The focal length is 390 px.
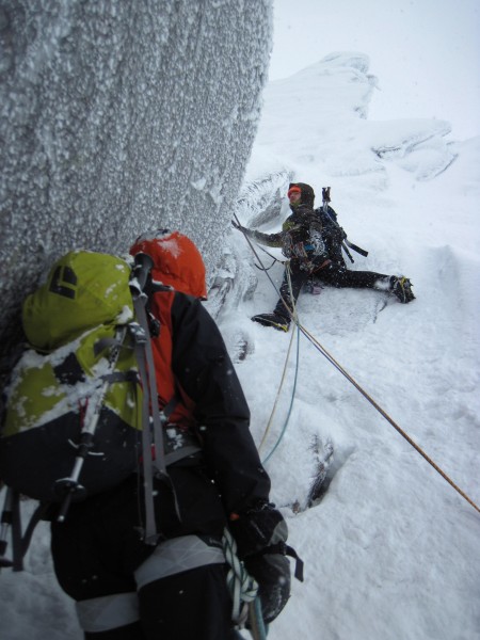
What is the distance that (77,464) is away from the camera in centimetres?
104

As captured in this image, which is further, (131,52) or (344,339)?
(344,339)

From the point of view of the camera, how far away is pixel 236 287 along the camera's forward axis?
4.64 metres

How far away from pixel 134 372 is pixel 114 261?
1.26ft

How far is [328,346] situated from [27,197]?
3298mm

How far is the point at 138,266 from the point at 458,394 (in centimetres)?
278

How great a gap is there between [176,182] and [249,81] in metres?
0.95

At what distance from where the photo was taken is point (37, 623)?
153cm

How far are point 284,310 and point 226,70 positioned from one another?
9.24ft

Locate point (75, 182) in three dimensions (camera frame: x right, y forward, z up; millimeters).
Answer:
(-646, 1515, 537)

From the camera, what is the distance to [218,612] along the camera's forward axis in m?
1.10

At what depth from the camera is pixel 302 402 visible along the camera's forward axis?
3.06m

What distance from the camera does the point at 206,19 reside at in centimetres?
194

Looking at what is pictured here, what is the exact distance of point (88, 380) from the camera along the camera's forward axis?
3.63 feet

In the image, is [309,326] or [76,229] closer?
[76,229]

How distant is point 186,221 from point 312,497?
199 centimetres

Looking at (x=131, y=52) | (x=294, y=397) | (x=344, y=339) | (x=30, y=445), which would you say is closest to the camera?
(x=30, y=445)

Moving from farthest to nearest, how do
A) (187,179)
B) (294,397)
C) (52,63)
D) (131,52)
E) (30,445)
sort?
(294,397) > (187,179) > (131,52) > (52,63) > (30,445)

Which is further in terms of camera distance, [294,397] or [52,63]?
[294,397]

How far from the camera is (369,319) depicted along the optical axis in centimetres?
447

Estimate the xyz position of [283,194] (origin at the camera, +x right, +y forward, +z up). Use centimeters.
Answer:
(91, 813, 264)

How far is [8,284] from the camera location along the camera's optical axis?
1393 millimetres

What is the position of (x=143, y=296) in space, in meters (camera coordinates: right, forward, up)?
(-0.33, 1.31, 0.08)
